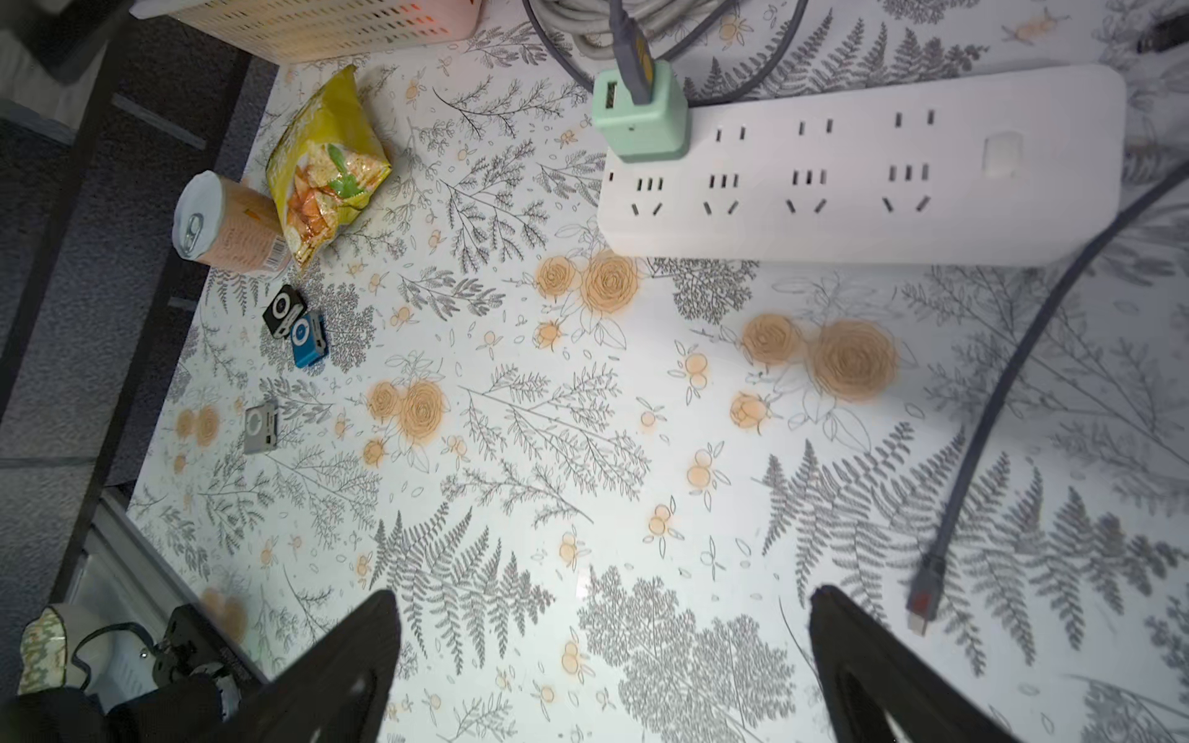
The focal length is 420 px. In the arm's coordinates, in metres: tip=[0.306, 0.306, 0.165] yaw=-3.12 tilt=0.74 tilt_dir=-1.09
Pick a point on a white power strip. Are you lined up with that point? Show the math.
White power strip: pixel (972, 168)
Going straight down, the gripper lands at: (706, 520)
Error right in the image ~ 0.127 m
Error up in the image ~ 0.152 m
Image right, in the arm's axes = (cos(yaw), sin(yaw)) = (cos(-3.12), sin(-3.12)) = (-1.000, -0.022)
Image up, in the arm's axes = (-sin(yaw), cos(yaw)) = (0.022, -1.000)
Move = error right * image right + error up * image up = 0.127 * (-1.000, -0.022) + 0.152 * (0.022, -1.000) = (-0.124, -0.155) m
Goal = tip + move = (0.306, 0.306) + (-0.124, -0.155) = (0.182, 0.151) m
Distance to move = sqrt((-0.124)**2 + (-0.155)**2) = 0.198 m
Lined up (within 0.02 m)? 0.198 >= 0.02, so no
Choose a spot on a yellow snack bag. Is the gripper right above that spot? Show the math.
Yellow snack bag: pixel (328, 168)
Going straight down, the gripper lands at: (706, 520)
Error right in the image ~ -0.285 m
Error up in the image ~ 0.248 m
Image right, in the arm's axes = (cos(yaw), sin(yaw)) = (cos(-3.12), sin(-3.12)) = (-1.000, -0.022)
Image up, in the arm's axes = (-sin(yaw), cos(yaw)) = (0.022, -1.000)
Move = error right * image right + error up * image up = -0.285 * (-1.000, -0.022) + 0.248 * (0.022, -1.000) = (0.290, -0.242) m
Goal = tip + move = (0.306, 0.306) + (0.290, -0.242) = (0.596, 0.064) m
Distance to move = sqrt(0.290**2 + (-0.242)**2) = 0.378 m
Lined up (within 0.02 m)? 0.378 >= 0.02, so no
